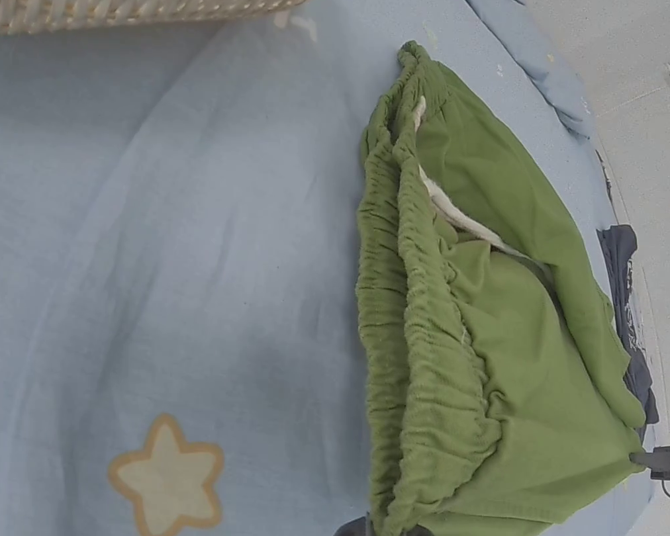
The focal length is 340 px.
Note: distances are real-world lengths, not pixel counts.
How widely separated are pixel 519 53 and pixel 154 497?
0.879 m

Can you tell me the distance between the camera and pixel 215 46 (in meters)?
0.158

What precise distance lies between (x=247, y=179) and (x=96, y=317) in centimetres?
7.7

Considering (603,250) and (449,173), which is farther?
(603,250)

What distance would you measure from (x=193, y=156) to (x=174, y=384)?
8.4 centimetres

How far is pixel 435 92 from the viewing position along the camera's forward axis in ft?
0.729

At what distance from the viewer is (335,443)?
120 mm

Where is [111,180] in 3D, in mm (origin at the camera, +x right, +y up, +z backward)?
(-75, 32, -109)

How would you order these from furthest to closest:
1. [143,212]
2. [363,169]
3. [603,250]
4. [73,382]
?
1. [603,250]
2. [363,169]
3. [143,212]
4. [73,382]

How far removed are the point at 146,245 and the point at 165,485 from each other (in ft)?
0.245

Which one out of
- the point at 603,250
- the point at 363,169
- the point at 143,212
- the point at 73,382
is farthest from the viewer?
the point at 603,250

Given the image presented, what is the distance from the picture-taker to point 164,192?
0.119 meters

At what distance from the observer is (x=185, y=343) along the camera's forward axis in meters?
0.105

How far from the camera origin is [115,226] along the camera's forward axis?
0.105 metres

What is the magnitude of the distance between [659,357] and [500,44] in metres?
0.867

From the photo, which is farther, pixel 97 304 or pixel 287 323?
pixel 287 323

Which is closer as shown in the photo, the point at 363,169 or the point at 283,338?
the point at 283,338

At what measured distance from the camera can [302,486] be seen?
0.346 ft

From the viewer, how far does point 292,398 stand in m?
0.118

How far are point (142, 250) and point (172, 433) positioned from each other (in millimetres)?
58

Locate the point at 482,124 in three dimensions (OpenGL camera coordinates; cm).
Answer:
(9.9, 10.4, -22.6)

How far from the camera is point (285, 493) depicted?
0.101m

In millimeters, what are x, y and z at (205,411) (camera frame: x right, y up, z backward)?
(-42, -43, -100)
